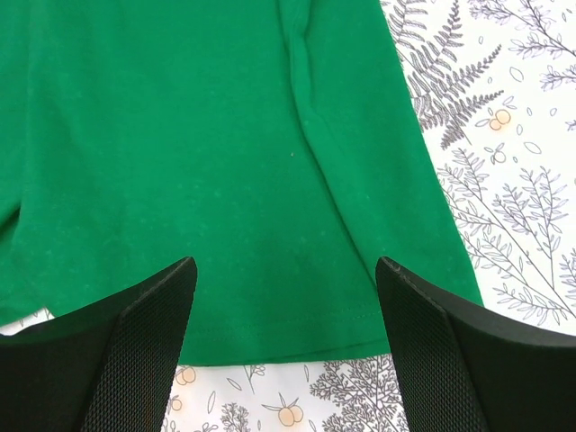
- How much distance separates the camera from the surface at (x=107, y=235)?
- 0.23 m
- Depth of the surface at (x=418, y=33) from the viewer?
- 0.22 m
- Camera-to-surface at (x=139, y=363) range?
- 0.09 m
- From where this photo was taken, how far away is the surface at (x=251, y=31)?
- 0.23 m
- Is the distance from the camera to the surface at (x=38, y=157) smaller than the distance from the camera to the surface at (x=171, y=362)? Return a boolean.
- false
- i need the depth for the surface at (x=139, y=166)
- 0.23 m
